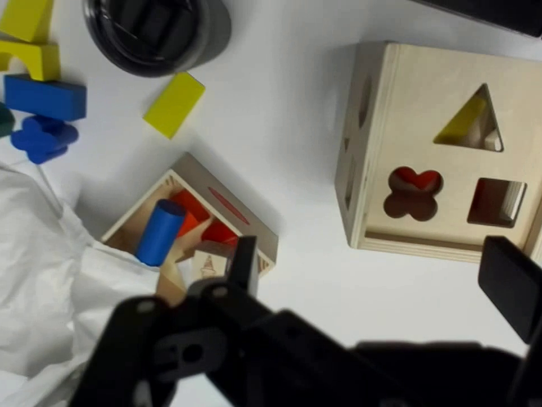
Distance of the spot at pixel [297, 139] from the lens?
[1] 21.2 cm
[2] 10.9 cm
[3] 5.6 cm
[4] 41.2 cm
[4]
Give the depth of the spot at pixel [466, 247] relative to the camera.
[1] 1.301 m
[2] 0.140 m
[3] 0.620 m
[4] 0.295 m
[4]
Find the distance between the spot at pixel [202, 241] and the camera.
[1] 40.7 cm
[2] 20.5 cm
[1]
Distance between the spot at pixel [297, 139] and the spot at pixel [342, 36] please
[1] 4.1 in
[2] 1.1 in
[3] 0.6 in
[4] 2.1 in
[1]
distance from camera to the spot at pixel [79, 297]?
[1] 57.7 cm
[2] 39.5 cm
[2]
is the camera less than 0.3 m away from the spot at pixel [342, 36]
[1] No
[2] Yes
[1]
